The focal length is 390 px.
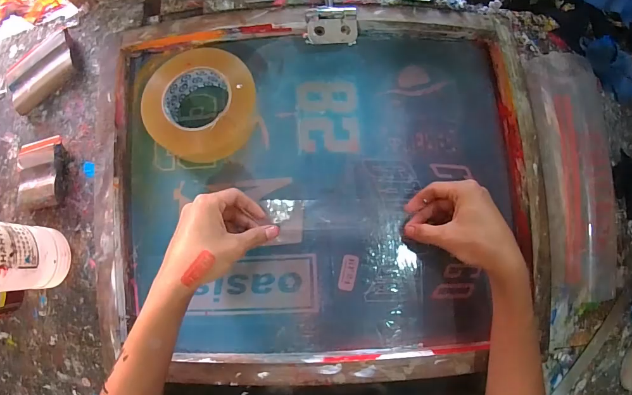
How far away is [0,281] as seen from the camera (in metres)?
0.302

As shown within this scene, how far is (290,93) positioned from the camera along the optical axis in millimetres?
477

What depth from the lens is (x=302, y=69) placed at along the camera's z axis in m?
0.480

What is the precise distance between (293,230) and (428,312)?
7.52 inches

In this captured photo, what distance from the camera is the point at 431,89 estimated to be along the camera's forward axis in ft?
1.596

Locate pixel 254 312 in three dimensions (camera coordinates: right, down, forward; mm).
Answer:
(-71, 134, 440)

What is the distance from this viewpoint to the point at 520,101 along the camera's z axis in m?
0.451

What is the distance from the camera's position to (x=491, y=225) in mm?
366

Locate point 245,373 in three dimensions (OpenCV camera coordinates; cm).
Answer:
(-7.5, 19.3, 39.4)

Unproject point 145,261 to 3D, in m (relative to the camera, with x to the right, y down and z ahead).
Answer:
(-0.210, 0.076, 0.443)

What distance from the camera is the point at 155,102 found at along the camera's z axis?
42.4 centimetres

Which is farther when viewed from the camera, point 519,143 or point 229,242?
point 519,143

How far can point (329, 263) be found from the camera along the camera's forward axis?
1.481 ft

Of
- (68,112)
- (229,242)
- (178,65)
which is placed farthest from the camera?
(68,112)

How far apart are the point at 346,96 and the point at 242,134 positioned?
140 millimetres

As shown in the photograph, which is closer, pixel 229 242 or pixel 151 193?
pixel 229 242

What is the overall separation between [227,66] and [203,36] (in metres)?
0.070

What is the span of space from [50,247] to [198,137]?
0.752ft

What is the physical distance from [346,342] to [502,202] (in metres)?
0.270

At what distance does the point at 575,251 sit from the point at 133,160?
24.17 inches

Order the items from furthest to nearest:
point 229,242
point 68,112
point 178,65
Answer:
1. point 68,112
2. point 178,65
3. point 229,242

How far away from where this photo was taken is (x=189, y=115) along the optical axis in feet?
1.543
